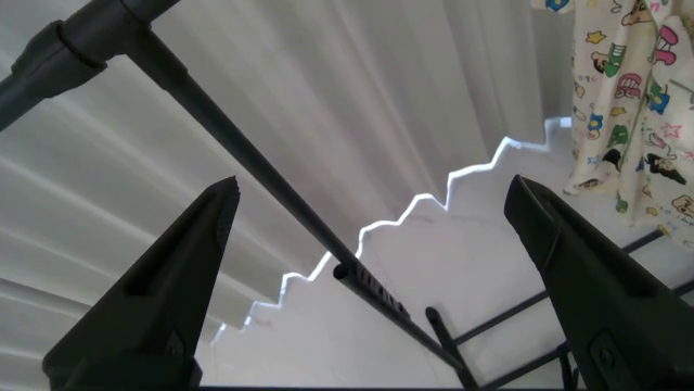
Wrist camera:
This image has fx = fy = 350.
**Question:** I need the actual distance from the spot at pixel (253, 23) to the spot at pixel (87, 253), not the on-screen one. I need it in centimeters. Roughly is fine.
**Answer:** 80 centimeters.

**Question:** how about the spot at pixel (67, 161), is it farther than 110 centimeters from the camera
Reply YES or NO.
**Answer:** NO.

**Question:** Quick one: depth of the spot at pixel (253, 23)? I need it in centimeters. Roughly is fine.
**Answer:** 80 centimeters.

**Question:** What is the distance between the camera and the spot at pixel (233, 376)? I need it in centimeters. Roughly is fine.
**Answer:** 137 centimeters.

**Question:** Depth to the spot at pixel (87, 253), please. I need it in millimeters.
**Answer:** 1002 millimeters.

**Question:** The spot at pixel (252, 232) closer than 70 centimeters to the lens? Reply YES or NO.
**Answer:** NO.

